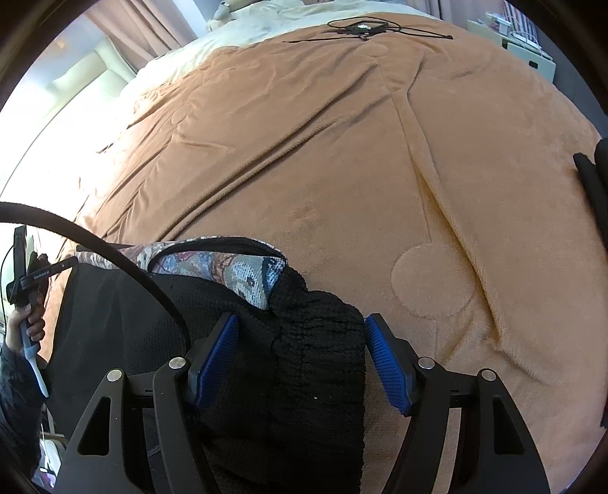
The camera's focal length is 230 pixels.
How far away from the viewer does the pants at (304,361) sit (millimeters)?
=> 103 millimeters
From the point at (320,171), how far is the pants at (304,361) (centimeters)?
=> 14.7 centimeters
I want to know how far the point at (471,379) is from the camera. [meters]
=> 0.062 meters
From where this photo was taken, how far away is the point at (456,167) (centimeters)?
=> 15.1 centimeters
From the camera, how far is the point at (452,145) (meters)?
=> 0.159 meters
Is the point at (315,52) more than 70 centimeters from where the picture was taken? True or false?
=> false
